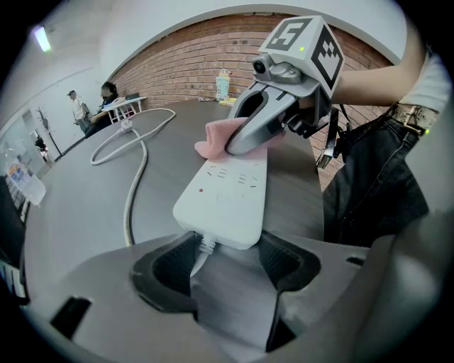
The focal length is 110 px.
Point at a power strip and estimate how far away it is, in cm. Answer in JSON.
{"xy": [228, 191], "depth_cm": 11.4}
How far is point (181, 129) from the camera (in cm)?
27.9
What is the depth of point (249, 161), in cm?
15.4
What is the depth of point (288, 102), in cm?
8.8
